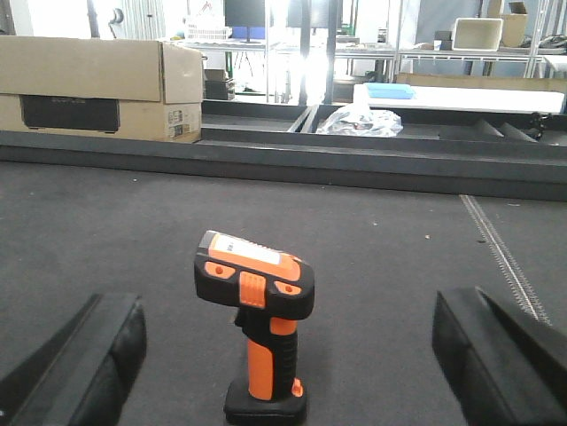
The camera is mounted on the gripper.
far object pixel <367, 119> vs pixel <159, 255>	Pixel <367, 119>.
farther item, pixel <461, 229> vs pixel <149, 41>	Pixel <149, 41>.
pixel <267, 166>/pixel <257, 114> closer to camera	Pixel <267, 166>.
